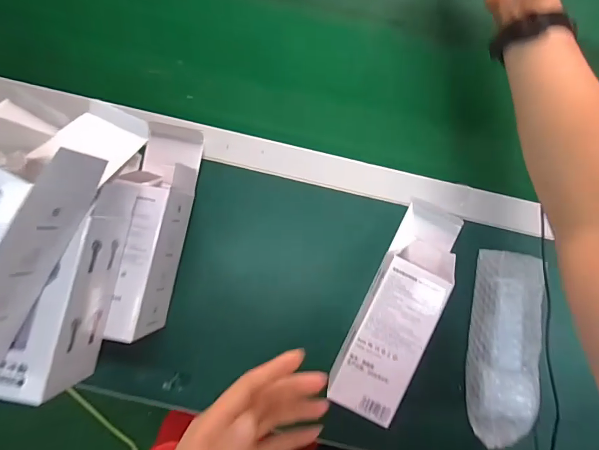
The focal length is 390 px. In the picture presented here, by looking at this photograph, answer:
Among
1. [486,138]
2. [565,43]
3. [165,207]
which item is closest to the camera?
[565,43]

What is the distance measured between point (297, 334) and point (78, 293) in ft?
1.077

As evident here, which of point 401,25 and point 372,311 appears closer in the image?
point 372,311

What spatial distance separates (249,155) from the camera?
50.6 cm

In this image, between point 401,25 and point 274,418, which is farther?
point 401,25

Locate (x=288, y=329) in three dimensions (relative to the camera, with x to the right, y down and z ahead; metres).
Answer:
(-0.011, 0.161, 0.625)

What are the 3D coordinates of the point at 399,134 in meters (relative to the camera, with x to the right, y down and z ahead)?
(0.165, -0.149, 0.606)

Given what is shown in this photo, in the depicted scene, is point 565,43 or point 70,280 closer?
point 565,43

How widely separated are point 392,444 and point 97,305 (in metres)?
0.446

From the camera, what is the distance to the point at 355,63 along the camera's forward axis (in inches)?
23.47

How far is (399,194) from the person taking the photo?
0.481 m

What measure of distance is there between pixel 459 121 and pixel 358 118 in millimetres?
163

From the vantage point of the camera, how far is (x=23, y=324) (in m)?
0.374

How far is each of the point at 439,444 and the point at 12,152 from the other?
59.5cm

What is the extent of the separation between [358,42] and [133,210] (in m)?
0.399

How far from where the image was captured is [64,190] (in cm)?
33.6

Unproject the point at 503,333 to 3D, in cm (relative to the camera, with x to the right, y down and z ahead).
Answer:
(22.1, 11.7, 39.4)

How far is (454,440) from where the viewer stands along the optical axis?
529mm

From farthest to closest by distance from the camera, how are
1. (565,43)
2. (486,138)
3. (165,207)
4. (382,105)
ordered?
1. (382,105)
2. (486,138)
3. (165,207)
4. (565,43)

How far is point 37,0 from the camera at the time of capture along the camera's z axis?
58.3 centimetres

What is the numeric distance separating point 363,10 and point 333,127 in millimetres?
184

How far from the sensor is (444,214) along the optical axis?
0.462m

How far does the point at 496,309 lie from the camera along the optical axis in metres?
0.398
